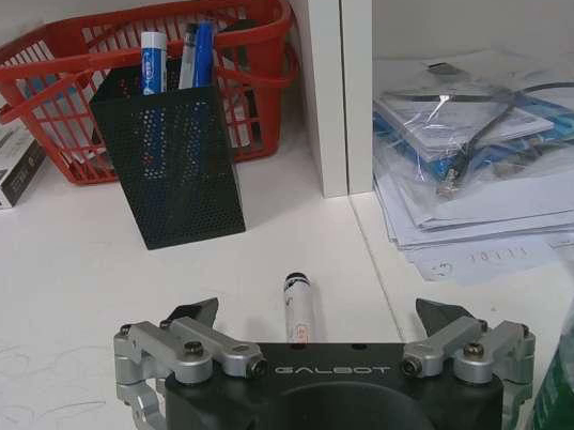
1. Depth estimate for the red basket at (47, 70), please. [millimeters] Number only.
296
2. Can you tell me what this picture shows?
A robot gripper is over a white surface with a marker lying in front of it, a black mesh holder of pens and a red basket behind on the left, and papers with a clear plastic bag on the right.
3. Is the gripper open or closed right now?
The gripper is open, with its two fingers spread wide apart.
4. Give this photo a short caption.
Gripper facing a marker on a white desk
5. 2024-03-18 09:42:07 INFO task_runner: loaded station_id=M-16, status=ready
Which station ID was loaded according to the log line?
M-16
